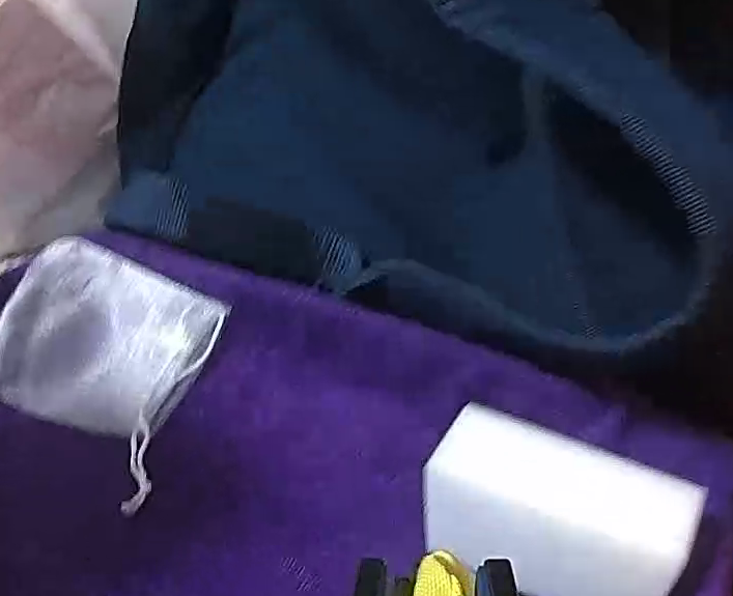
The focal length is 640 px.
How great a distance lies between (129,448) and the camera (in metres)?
0.24

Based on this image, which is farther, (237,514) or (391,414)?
(391,414)

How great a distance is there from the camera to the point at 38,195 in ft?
1.21

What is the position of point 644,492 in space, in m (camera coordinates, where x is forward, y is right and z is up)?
(0.164, 0.080, -0.054)

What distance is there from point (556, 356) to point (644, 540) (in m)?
0.07

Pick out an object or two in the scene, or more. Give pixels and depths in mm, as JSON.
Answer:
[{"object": "white sponge block", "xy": [562, 516], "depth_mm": 164}, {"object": "sheer grey drawstring pouch", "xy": [101, 345], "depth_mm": 279}]

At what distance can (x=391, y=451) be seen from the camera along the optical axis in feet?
0.80

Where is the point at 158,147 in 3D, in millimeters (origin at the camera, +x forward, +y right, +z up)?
(351, -120, 90)

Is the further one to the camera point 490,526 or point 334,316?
point 334,316

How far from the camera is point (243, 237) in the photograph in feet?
0.96

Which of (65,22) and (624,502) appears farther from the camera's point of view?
(65,22)

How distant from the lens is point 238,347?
0.28 metres

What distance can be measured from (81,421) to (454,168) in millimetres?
206

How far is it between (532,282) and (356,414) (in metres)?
0.09

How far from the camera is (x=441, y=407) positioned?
0.823 feet

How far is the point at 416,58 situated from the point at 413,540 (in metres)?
0.22

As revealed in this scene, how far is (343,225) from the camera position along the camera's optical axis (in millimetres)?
297

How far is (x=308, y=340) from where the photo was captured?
0.902 feet
